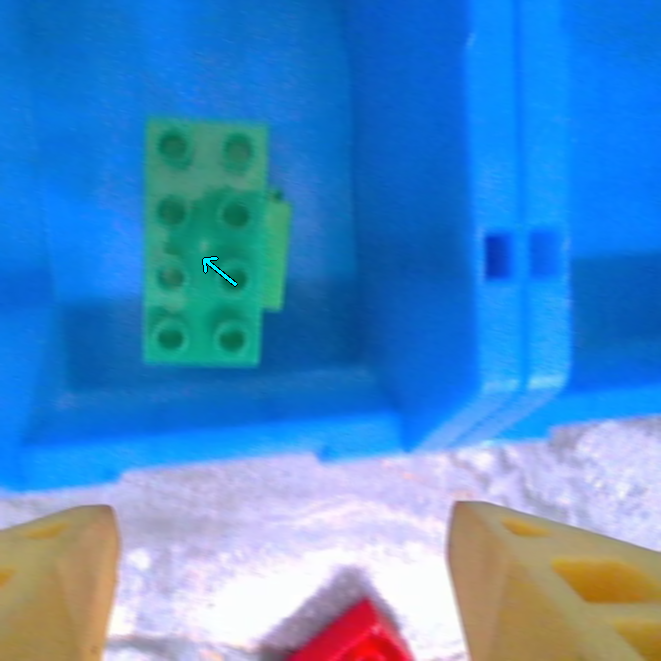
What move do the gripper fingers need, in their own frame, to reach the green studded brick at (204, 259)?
2.0 cm left; 2.8 cm up; 6.6 cm forward
